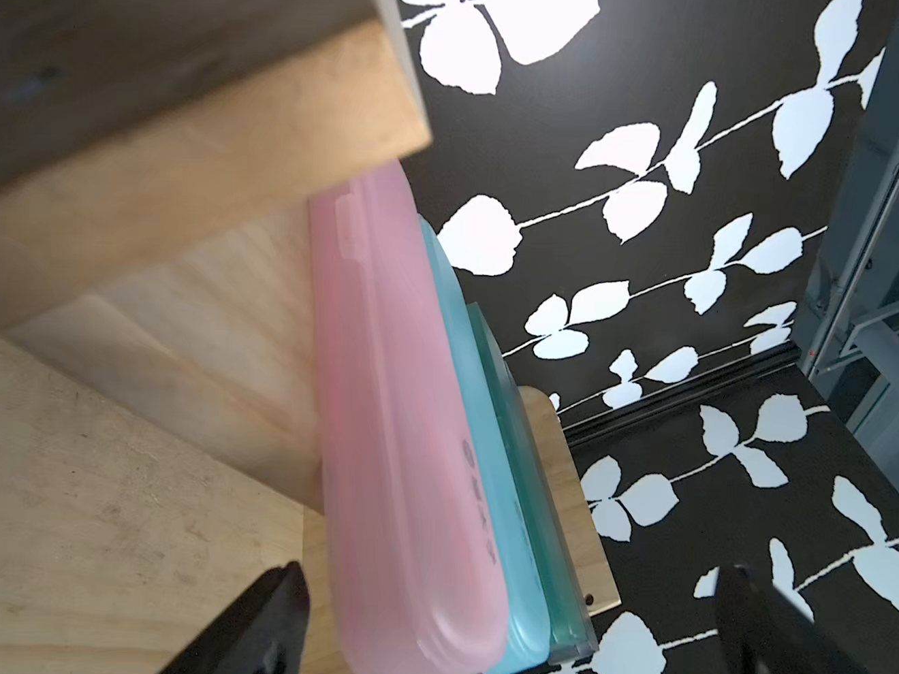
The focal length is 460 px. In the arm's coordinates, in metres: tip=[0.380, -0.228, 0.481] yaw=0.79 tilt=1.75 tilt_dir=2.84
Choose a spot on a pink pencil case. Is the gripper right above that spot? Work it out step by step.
Pink pencil case: pixel (419, 593)
Going straight down, the gripper lands at: (444, 620)
Offset right in the image ≈ -0.008 m
Offset up in the image ≈ -0.003 m
Image right, in the arm's axes = (cos(yaw), sin(yaw)) = (cos(0.79), sin(0.79)) = (0.704, 0.710)
Image up, in the arm's axes = (-sin(yaw), cos(yaw)) = (-0.710, 0.704)
Move = offset right × image right + offset up × image up = -0.008 × (0.704, 0.710) + (-0.003) × (-0.710, 0.704) = (-0.004, -0.008) m
New position = tip + move = (0.380, -0.228) + (-0.004, -0.008) = (0.376, -0.236) m
Distance to move = √((-0.004)² + (-0.008)²) = 0.009 m
Lined up (within 0.02 m)? 0.009 < 0.02, so yes
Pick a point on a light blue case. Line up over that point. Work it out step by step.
Light blue case: pixel (528, 610)
Going straight down, the gripper lands at: (444, 620)
Offset right in the image ≈ 0.045 m
Offset up in the image ≈ 0.083 m
Image right, in the arm's axes = (cos(yaw), sin(yaw)) = (cos(0.79), sin(0.79)) = (0.704, 0.710)
Image up, in the arm's axes = (-sin(yaw), cos(yaw)) = (-0.710, 0.704)
Move = offset right × image right + offset up × image up = 0.045 × (0.704, 0.710) + 0.083 × (-0.710, 0.704) = (-0.027, 0.090) m
New position = tip + move = (0.380, -0.228) + (-0.027, 0.090) = (0.353, -0.138) m
Distance to move = √((-0.027)² + 0.090²) = 0.094 m
Already lined up (within 0.02 m)? 0.094 ≥ 0.02, so no
